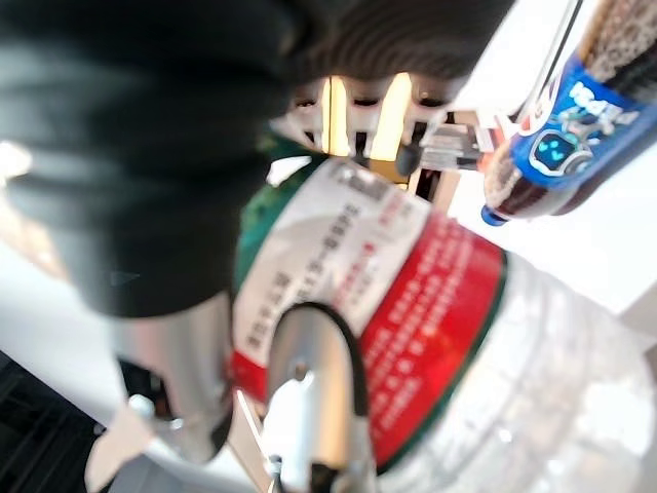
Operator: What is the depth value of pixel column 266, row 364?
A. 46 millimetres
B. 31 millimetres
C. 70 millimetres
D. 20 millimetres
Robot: C
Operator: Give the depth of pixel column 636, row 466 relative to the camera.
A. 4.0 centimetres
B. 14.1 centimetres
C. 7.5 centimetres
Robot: C
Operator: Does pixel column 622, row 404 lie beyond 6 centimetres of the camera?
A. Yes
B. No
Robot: A
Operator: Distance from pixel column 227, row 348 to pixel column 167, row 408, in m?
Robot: 0.017 metres
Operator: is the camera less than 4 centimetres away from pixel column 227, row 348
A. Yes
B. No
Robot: B
